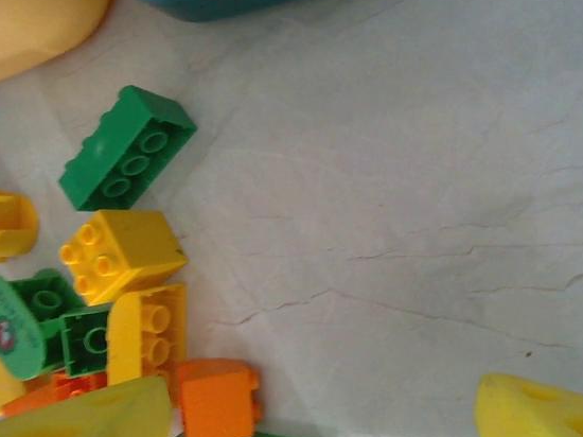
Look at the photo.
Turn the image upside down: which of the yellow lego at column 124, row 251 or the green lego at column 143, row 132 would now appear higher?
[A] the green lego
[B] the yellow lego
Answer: [B]
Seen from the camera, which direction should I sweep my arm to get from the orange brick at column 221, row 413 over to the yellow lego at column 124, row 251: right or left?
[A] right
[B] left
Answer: [B]
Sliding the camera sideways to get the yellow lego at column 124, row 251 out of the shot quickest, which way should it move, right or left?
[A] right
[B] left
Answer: [A]
